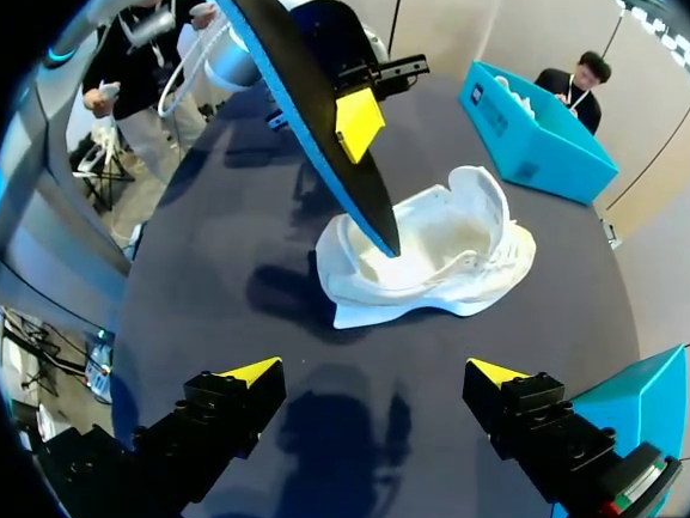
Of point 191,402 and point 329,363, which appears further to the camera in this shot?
point 329,363

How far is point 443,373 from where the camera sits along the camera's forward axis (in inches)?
9.60

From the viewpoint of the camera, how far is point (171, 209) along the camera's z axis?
0.351 m

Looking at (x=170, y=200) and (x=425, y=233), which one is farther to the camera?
(x=170, y=200)

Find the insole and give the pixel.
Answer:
[305, 78]

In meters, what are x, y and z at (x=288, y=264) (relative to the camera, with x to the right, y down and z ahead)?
(-0.069, 0.007, 0.306)

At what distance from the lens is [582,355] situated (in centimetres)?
23.7

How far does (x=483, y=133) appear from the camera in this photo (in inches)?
18.01

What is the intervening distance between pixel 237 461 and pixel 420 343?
0.253 meters

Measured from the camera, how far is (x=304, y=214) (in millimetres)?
342

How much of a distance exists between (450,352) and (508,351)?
8.6 centimetres

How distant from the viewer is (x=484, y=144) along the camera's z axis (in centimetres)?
45.5

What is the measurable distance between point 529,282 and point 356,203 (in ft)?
1.095

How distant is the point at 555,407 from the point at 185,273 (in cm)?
38.1

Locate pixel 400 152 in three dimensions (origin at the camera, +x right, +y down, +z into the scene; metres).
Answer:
(0.094, -0.192, 0.416)

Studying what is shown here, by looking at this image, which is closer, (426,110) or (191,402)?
(191,402)

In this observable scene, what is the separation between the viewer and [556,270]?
30.8cm

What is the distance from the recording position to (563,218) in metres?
0.368
